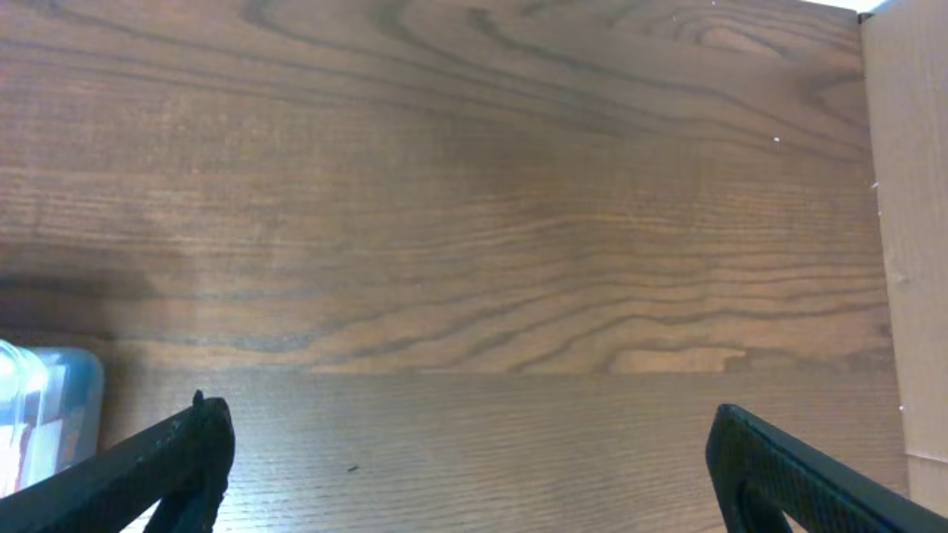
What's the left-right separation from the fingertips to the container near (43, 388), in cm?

Left: 21.5 cm

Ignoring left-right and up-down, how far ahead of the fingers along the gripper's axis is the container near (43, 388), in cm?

11.9 cm

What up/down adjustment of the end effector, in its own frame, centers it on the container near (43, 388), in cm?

Down: 8.5 cm

